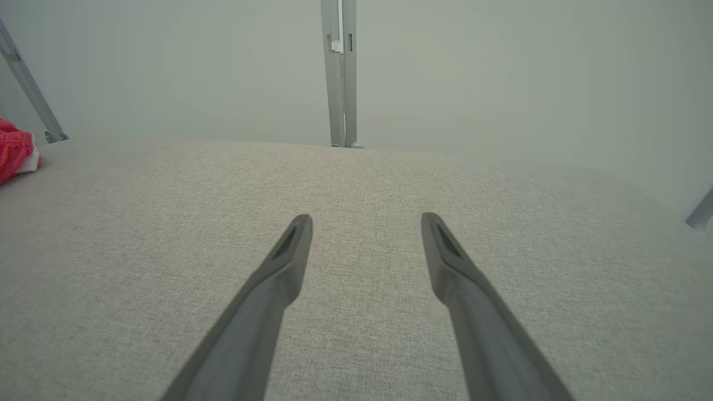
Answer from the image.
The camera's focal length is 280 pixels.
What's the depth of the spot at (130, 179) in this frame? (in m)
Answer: 0.340 m.
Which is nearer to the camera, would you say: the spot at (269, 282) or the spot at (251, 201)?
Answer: The spot at (269, 282).
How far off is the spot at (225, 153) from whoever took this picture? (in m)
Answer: 0.403 m.
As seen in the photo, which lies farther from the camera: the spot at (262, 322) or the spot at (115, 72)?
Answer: The spot at (115, 72).
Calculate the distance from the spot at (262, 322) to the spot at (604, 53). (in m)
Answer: 0.737 m.
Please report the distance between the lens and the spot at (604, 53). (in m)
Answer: 0.506 m.
